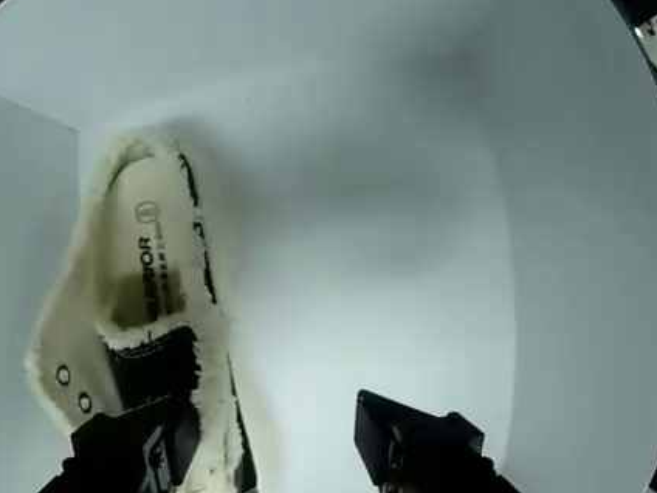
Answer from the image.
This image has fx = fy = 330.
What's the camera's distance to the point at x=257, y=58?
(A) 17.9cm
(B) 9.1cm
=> (A)
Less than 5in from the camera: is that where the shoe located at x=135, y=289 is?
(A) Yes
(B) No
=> (B)
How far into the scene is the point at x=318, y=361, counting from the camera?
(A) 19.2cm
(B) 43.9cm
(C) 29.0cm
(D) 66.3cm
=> (A)
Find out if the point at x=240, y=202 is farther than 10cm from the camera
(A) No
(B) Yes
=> (B)
